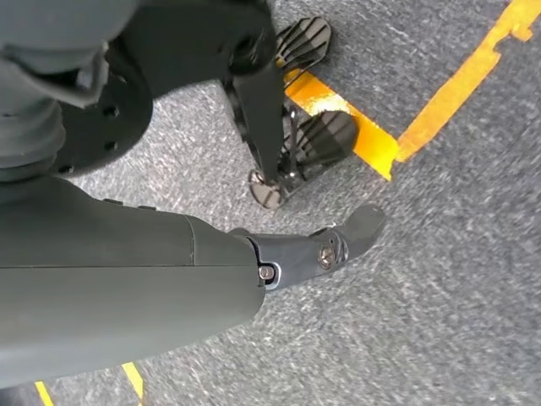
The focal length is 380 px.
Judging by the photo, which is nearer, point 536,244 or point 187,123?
point 536,244

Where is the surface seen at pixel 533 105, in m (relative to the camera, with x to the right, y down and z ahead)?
(0.345, -0.128, 0.479)

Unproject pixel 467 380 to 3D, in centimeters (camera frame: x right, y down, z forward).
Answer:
(27.7, 24.9, 51.8)

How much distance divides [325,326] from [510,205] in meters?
0.340

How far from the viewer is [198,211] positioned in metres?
0.788

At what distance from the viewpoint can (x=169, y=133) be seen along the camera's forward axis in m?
0.834

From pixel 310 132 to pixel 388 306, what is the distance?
0.993 ft

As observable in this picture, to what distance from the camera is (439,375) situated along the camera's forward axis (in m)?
0.538

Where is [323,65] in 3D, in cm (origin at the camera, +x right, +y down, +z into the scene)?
(9.1, -23.4, 64.1)

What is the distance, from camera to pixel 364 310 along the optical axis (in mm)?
598

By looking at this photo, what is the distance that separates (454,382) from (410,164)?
0.320 metres

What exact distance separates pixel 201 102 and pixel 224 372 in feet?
1.785

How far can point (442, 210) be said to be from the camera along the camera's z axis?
538 mm

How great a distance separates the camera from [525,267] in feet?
1.583

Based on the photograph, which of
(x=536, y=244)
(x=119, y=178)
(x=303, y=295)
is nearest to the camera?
(x=536, y=244)

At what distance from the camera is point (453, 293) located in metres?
0.529

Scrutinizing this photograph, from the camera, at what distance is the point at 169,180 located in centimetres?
83.3

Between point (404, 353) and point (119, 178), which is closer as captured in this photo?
point (404, 353)

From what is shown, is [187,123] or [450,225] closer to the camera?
[450,225]

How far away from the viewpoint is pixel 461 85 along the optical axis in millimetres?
526

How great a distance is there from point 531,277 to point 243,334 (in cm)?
48.8

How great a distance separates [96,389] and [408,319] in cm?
79.3

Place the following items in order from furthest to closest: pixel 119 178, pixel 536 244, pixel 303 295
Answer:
pixel 119 178
pixel 303 295
pixel 536 244
